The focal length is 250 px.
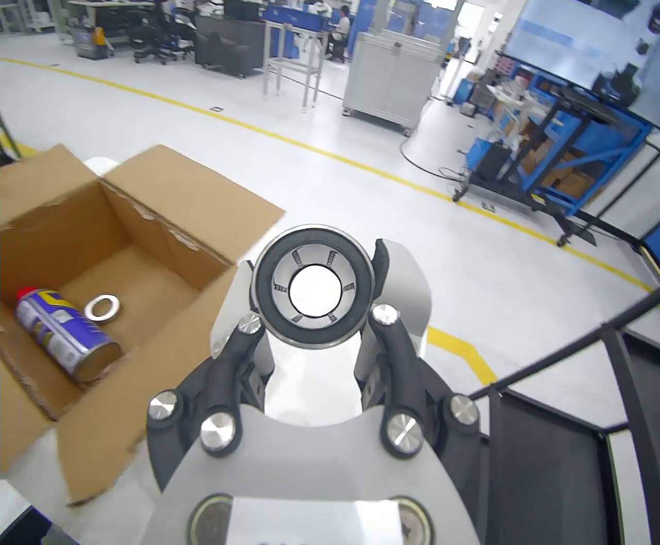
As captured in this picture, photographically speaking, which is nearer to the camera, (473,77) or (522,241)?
(522,241)

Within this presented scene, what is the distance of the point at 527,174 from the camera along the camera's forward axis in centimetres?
227.9

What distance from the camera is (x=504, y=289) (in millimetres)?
1516

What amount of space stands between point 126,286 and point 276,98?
3.36m

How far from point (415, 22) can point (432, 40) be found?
10.78 inches

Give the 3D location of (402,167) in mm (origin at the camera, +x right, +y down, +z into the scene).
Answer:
(828, -939, 2362)

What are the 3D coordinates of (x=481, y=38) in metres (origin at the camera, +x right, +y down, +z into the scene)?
(3.159, -4.322, 4.245)

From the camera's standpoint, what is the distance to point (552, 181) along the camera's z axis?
7.278 feet

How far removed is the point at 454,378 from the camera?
3.587ft

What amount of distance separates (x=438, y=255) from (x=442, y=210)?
0.57 m

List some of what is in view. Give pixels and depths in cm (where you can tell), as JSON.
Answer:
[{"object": "box", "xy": [154, 181], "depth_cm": 39.7}, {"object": "round metal bearing", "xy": [312, 292]}, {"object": "can", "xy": [56, 330], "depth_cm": 32.4}, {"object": "ring", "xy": [102, 307]}]

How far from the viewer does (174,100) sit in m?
2.60

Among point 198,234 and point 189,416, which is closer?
point 189,416

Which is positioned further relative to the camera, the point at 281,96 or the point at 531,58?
the point at 281,96

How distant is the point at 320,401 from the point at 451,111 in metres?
5.45

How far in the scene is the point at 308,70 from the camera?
260.1 cm

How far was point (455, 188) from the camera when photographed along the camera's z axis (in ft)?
7.49

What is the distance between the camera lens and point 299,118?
8.996 feet
